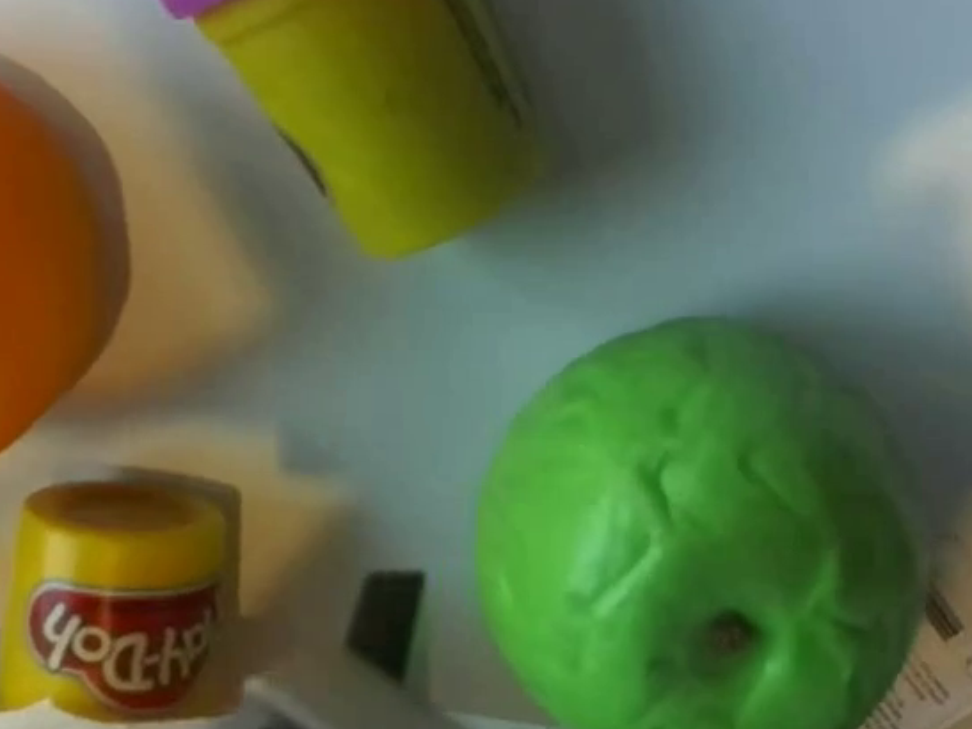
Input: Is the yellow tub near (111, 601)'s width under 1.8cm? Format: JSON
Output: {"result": false}
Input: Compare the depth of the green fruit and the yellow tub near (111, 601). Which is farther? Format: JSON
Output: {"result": "yellow tub"}
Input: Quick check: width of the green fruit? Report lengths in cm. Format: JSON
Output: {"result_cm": 7.6}
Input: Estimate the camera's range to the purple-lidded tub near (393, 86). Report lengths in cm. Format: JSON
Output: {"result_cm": 19.9}
